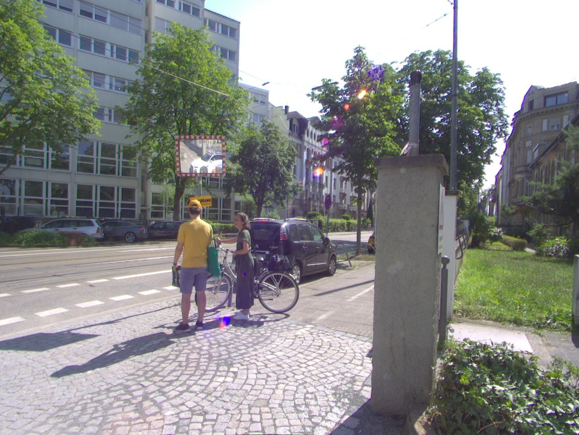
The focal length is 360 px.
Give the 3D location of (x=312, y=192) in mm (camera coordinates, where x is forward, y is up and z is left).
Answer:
(67063, 4510, -4293)

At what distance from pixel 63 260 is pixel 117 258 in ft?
5.94

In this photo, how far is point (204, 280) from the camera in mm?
4946

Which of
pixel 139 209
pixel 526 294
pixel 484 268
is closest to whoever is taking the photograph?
pixel 526 294

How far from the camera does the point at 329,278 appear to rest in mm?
10218

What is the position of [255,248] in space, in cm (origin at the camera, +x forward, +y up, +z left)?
(580, -49, 56)

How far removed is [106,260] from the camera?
12337mm

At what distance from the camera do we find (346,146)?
1508 cm

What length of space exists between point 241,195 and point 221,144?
35190 mm

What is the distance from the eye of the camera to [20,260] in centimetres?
1142

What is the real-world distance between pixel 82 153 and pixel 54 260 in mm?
25799

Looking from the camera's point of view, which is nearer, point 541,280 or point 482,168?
point 541,280

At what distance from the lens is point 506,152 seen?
233 ft

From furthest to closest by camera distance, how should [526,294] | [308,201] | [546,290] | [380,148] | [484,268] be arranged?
[308,201] > [380,148] > [484,268] > [546,290] > [526,294]

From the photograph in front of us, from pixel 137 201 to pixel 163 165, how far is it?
5.98 m

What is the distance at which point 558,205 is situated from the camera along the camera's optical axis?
1621cm

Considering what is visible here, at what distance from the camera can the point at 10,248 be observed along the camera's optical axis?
15742mm

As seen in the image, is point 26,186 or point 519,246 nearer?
point 519,246

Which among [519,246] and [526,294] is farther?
[519,246]

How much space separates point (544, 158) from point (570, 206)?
20.5 m

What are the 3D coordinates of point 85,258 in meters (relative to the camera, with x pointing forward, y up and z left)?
(12.84, -1.46, 7.61)

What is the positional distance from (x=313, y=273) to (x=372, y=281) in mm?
1622

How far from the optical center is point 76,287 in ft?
25.1
